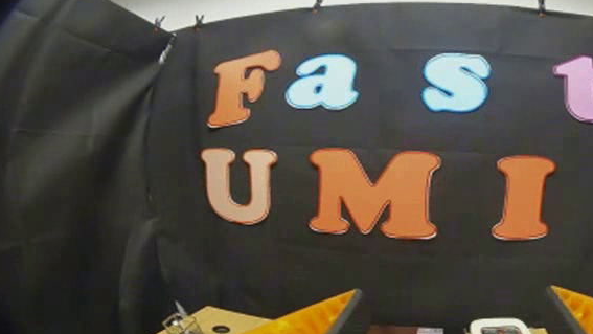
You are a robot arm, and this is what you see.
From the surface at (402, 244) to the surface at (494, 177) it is thirty-five centimetres.
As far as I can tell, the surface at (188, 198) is one hundred twenty-seven centimetres from the camera.
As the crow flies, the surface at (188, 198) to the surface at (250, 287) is forty-three centimetres.
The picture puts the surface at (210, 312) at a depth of one hundred ten centimetres.
